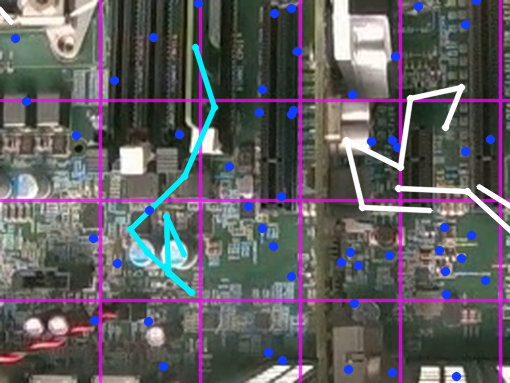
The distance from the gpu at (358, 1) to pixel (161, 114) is 10cm.
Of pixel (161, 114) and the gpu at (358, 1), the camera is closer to the gpu at (358, 1).
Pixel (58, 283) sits 23cm from the camera.
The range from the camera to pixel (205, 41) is 22cm.
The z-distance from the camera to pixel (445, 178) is 22cm.
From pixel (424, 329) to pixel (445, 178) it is 5cm.
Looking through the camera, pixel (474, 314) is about 22cm away.
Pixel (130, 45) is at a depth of 25cm.
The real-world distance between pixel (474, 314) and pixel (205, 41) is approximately 11cm.
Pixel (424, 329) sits 22cm from the camera.
